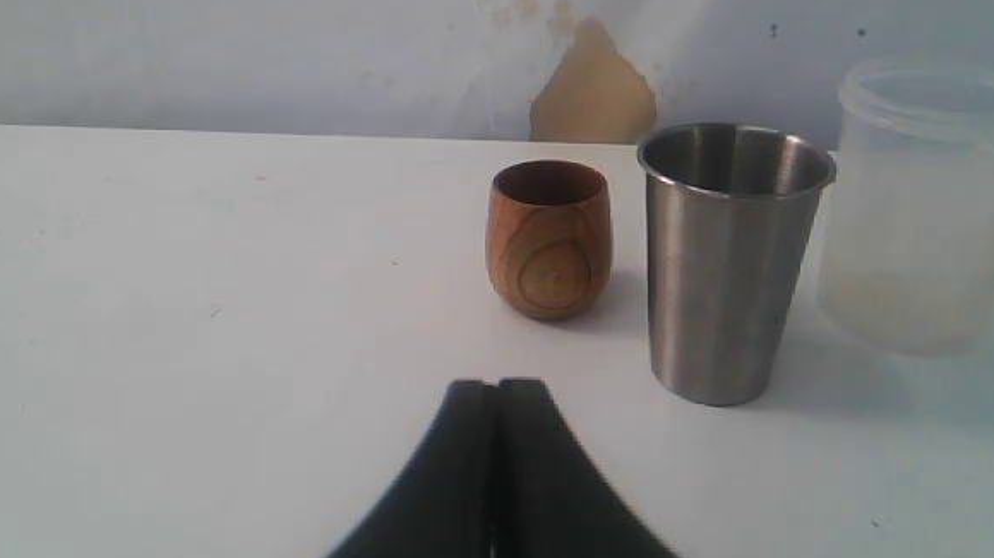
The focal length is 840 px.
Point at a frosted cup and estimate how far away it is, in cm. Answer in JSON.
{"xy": [929, 214], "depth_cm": 42.9}
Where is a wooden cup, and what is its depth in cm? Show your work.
Location: (549, 240)
Edge pixels: (549, 160), (549, 320)
Span in the image = 320 - 160 = 160 px
True span ≈ 9.6 cm
Distance = focal length · true span / span in the image = 840 · 9.6 / 160 = 50.4 cm
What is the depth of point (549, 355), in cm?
46.6
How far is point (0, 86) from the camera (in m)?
0.833
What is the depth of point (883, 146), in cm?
42.9
